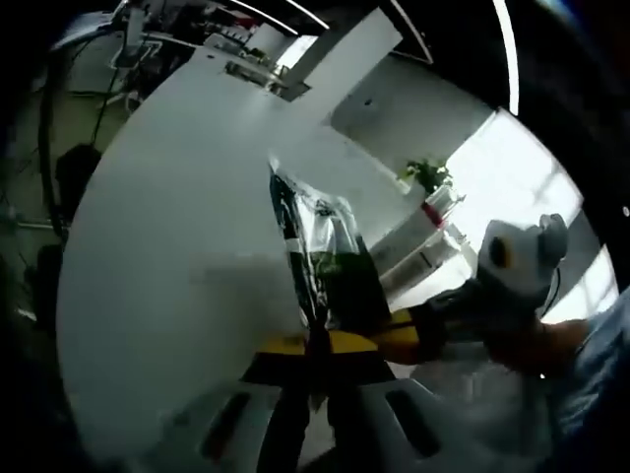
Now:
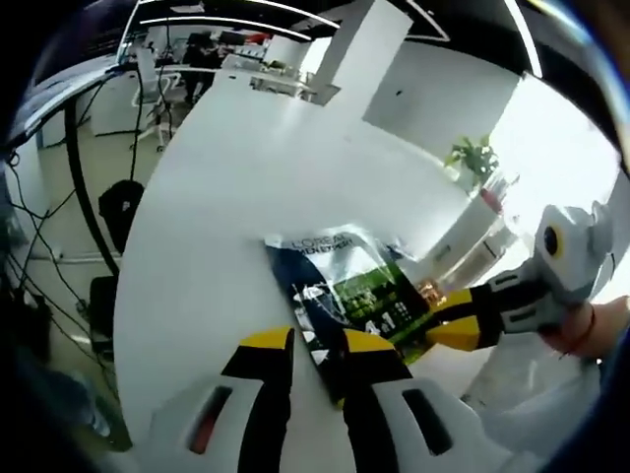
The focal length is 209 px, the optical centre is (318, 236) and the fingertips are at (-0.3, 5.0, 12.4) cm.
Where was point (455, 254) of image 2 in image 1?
[389, 261]
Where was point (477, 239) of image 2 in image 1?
[413, 249]
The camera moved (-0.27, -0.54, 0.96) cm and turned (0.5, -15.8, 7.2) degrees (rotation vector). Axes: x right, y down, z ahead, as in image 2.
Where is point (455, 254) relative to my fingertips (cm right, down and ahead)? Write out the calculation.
Same point in image 1: (389, 261)
Lens distortion: too large to triangulate
Depth by eye ≈ 22.2 cm
Right of the camera ≈ 17.2 cm
Down from the camera ≈ 2.4 cm
From the fingertips = (right, down, depth) − fingertips = (17.2, 2.4, 22.2) − (-0.3, 5.0, 12.4) = (17.5, -2.6, 9.8) cm
Between the fingers? no
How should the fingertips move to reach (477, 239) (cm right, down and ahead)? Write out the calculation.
Same point in image 1: (413, 249)
Lens distortion: too large to triangulate
Depth by eye ≈ 19.9 cm
Right of the camera ≈ 19.2 cm
Down from the camera ≈ 0.5 cm
From the fingertips = (right, down, depth) − fingertips = (19.2, 0.5, 19.9) − (-0.3, 5.0, 12.4) = (19.5, -4.5, 7.5) cm
Between the fingers? no
